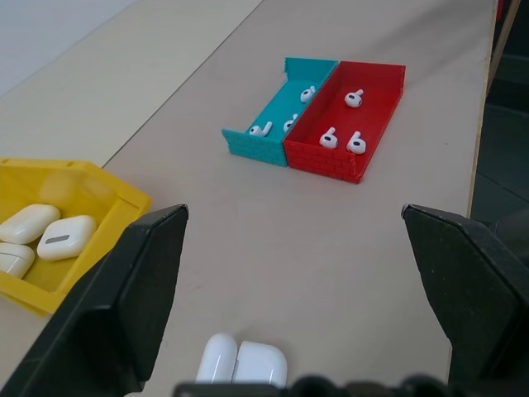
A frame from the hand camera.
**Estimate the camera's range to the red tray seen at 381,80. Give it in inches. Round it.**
14

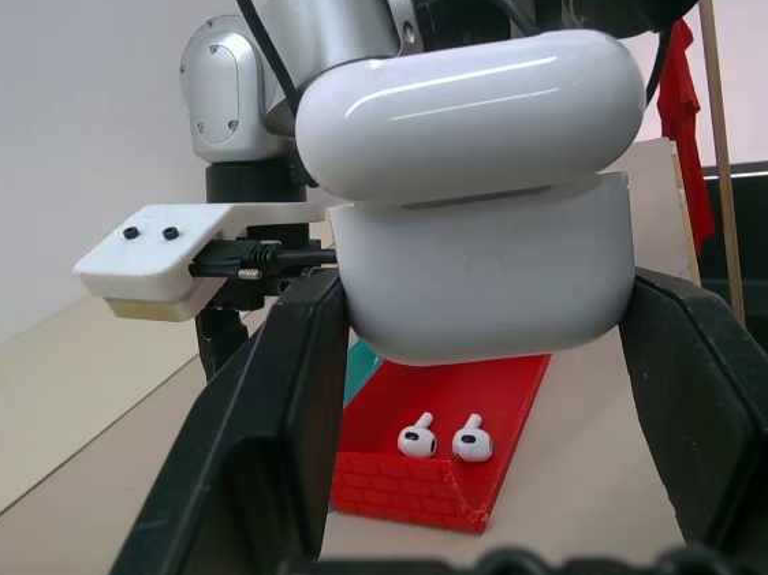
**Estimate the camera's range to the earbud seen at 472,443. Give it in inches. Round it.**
9

